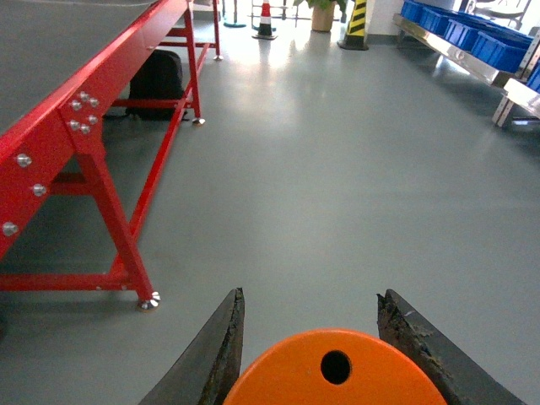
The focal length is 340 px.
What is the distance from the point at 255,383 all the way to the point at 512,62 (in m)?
2.991

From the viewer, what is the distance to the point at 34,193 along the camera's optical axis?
52.6 centimetres

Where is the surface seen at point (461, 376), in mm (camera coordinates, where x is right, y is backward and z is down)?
(36, -64, 32)

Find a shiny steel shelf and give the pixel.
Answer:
[447, 51]

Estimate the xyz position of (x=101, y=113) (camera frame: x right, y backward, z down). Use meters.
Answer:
(-0.389, -0.756, -0.218)

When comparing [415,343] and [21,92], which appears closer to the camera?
[415,343]

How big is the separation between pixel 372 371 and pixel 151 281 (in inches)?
51.88

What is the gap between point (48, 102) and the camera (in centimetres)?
60.1

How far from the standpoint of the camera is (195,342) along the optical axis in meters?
0.077

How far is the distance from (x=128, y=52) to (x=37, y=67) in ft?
0.875

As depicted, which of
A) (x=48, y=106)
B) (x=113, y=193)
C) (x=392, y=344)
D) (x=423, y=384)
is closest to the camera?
(x=423, y=384)

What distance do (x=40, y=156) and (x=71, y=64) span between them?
1.065 ft

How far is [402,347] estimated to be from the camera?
0.264 feet

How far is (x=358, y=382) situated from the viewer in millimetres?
62

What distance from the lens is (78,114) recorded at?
657 millimetres

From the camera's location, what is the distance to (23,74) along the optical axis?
69.6cm

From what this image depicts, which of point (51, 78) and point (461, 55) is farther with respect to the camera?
point (461, 55)

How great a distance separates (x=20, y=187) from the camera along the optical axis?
0.496 meters
